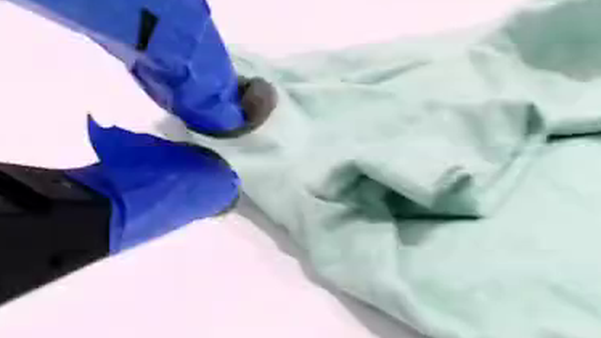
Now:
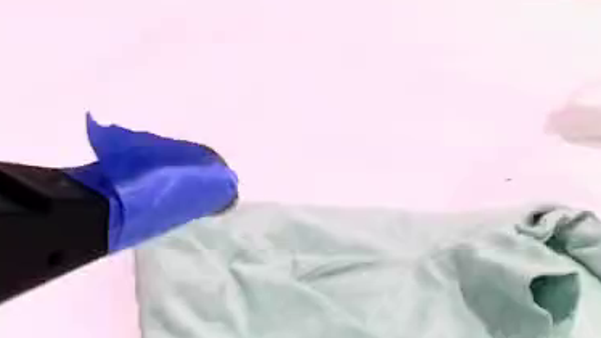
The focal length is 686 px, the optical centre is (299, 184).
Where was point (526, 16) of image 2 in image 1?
out of view
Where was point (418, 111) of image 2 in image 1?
[476, 14]
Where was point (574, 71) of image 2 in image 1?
out of view
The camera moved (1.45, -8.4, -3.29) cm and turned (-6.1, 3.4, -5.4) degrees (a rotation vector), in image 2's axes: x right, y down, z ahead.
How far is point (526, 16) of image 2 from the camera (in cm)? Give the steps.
Same point in image 1: out of view, so can't triangulate
Depth: about 51.2 cm
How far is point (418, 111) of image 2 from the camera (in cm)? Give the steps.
Same point in image 1: (476, 14)
Lens distortion: too large to triangulate
Depth: about 39.2 cm
